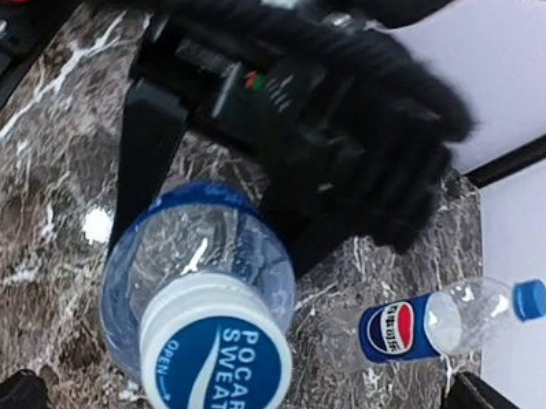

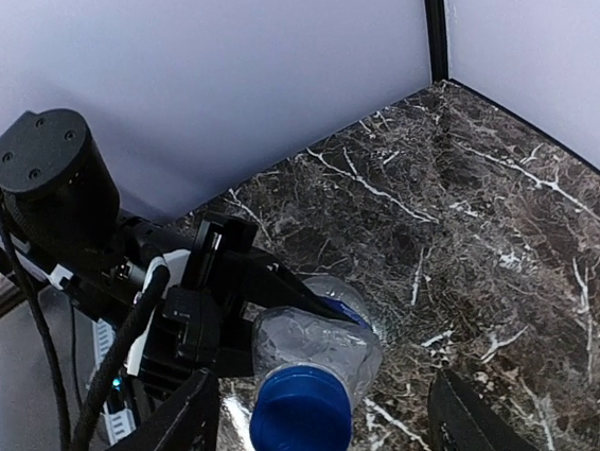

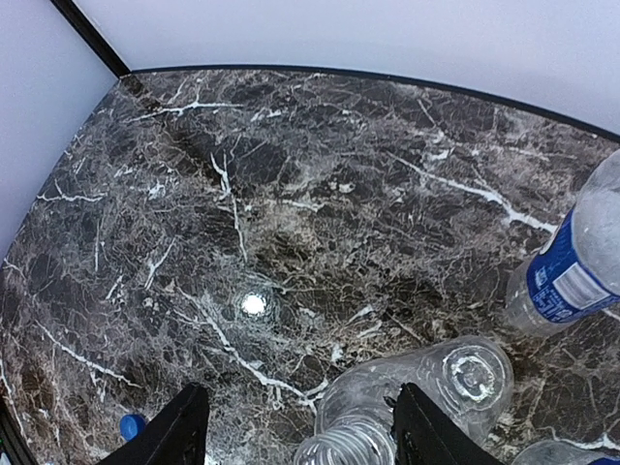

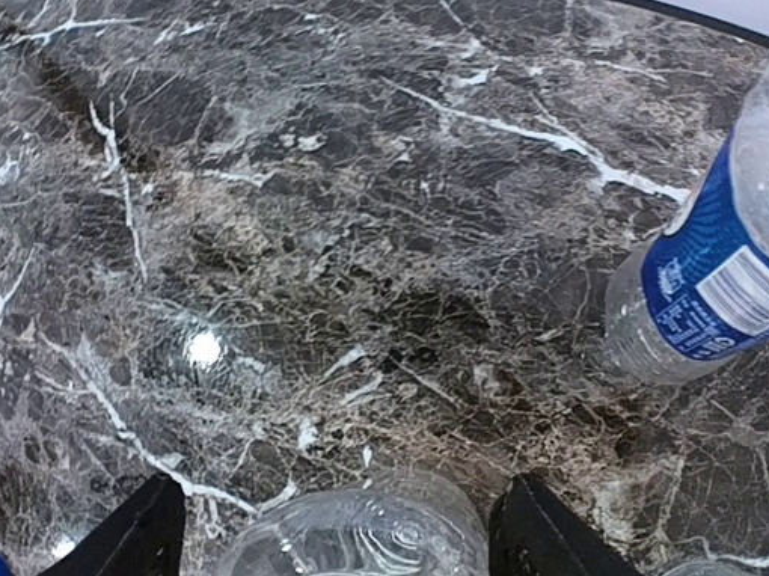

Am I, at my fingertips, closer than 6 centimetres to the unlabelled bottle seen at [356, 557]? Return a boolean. False
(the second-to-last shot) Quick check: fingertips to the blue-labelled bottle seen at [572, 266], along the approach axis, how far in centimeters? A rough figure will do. 4
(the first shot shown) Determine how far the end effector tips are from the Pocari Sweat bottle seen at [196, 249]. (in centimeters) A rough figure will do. 4
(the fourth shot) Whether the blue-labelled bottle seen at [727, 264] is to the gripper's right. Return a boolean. True
